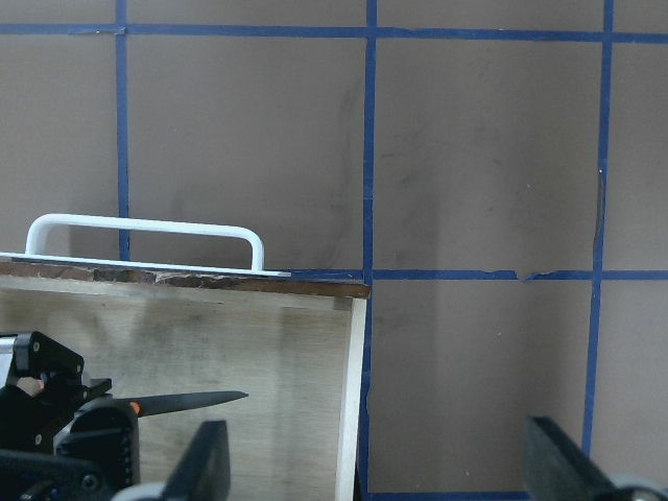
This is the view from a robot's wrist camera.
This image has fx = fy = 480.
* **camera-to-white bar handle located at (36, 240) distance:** 35 centimetres.
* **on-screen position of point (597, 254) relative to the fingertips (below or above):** Above.
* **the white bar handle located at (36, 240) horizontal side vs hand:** Left.
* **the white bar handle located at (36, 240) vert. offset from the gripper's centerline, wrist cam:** Up 5 centimetres.
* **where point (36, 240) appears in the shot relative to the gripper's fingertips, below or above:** Above.
